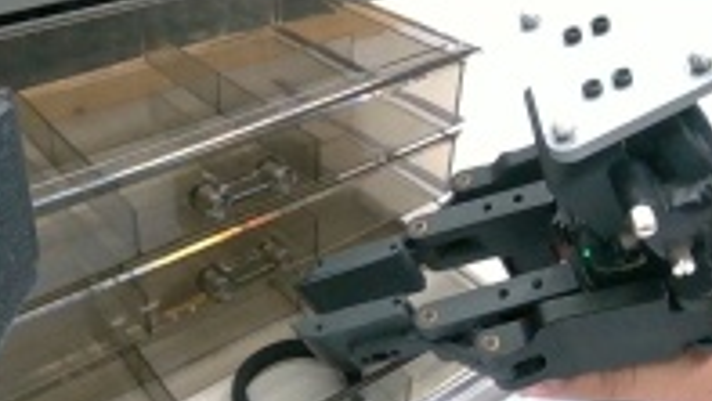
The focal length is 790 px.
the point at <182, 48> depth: 35.8 cm
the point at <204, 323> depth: 28.4 cm
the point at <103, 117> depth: 33.6 cm
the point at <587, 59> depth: 19.3 cm
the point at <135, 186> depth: 23.5 cm
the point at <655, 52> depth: 18.5 cm
